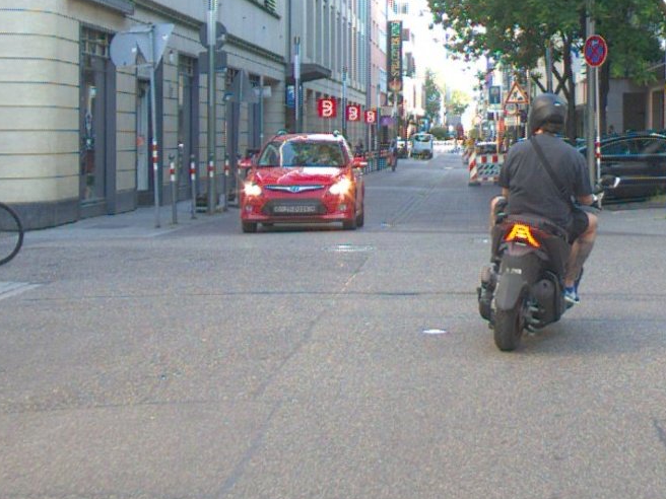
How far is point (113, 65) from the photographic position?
3263 cm

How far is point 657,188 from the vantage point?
32.2 meters

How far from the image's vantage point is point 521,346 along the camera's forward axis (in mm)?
11236

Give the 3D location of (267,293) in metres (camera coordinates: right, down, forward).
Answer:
(-0.59, 0.38, 15.15)

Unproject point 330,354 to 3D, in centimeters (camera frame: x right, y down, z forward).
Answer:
(-1, 65, 1095)

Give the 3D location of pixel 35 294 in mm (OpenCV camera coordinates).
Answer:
(-2816, 391, 16077)

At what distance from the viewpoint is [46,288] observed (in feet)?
55.1

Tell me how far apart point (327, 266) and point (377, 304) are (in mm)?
3801

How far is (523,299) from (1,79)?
17.8 metres

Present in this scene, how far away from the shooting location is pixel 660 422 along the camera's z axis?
8556mm

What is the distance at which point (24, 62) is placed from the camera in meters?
27.3

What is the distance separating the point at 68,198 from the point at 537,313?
18.8 metres

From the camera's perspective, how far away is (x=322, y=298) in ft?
47.9

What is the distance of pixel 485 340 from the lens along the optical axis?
38.0 ft

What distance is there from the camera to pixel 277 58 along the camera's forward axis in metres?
60.4
